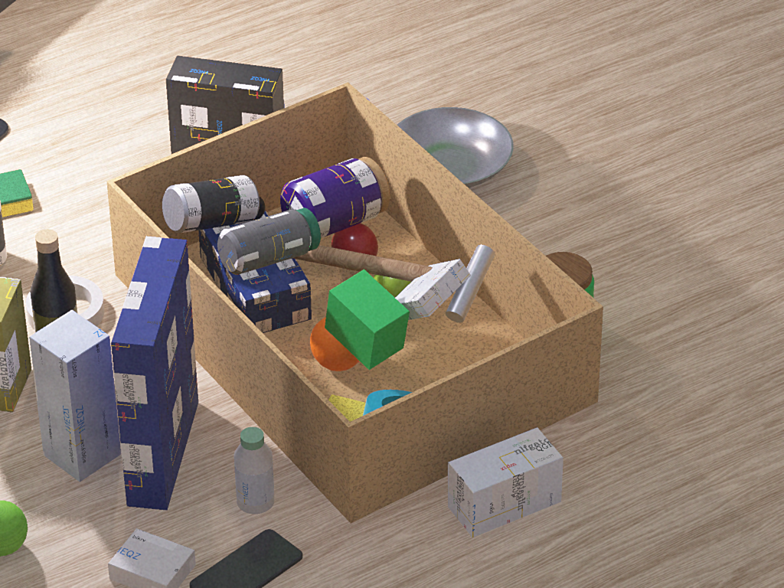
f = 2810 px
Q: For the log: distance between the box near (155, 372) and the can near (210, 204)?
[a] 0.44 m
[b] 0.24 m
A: [a]
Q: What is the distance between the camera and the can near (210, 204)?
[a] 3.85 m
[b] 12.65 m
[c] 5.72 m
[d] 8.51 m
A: [a]
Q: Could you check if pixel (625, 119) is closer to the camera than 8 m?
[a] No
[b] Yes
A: [b]
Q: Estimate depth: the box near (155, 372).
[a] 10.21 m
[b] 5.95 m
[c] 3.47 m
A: [c]
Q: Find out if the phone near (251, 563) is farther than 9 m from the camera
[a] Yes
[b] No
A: [b]
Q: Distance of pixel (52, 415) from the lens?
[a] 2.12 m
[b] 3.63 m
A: [b]
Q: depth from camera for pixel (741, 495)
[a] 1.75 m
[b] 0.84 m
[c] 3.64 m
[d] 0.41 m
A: [c]
